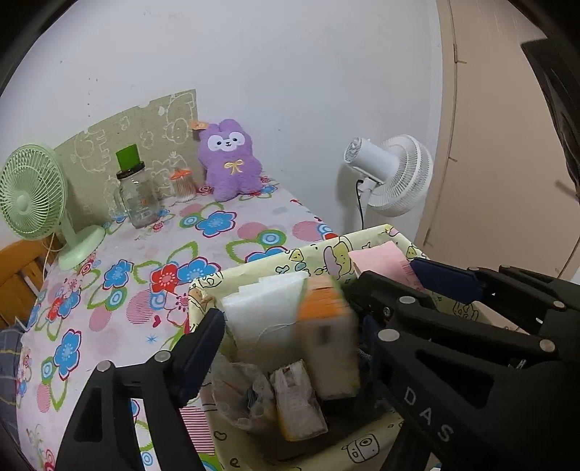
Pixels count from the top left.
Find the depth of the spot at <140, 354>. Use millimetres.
206 millimetres
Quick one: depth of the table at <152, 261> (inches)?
13.3 inches
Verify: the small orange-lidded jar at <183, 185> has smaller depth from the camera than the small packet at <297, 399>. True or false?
False
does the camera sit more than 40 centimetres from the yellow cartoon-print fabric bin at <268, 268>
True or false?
False
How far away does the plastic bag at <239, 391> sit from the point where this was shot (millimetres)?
108 millimetres
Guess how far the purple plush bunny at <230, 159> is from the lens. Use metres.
0.464 metres
